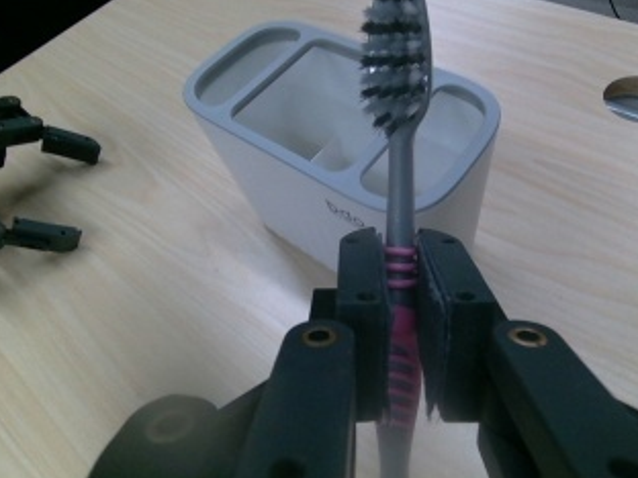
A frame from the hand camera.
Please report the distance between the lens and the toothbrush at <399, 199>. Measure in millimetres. Approx. 98 mm
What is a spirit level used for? A spirit level is used to check whether a surface is perfectly horizontal or vertical.
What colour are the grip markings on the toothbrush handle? Pink
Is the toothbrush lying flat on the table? No
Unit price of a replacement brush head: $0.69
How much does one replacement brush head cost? One replacement brush head costs $0.69.
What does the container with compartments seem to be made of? Plastic
